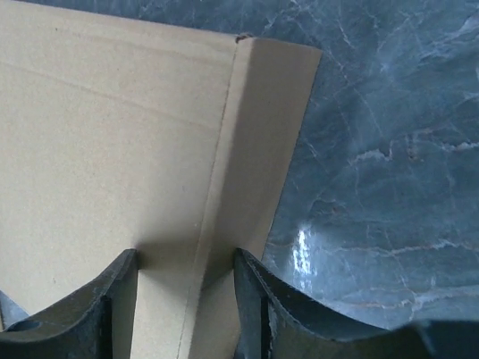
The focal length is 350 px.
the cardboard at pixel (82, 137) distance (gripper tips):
67 millimetres.
